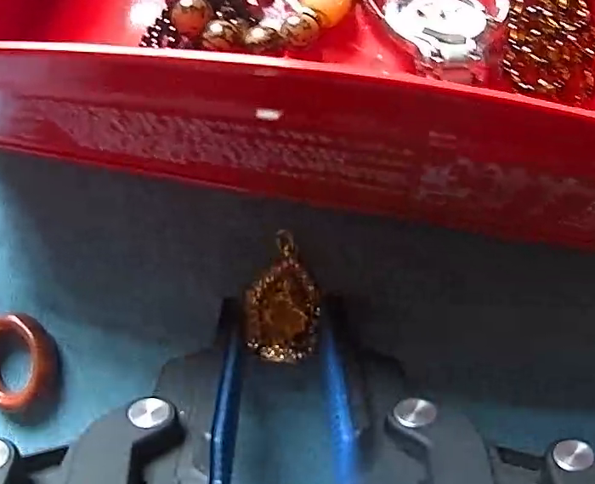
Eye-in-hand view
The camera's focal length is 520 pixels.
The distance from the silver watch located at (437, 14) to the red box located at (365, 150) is 2.5 inches.
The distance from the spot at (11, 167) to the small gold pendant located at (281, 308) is 3.9 inches.
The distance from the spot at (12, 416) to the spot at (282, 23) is 5.5 inches.
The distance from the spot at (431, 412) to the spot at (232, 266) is 2.7 inches.
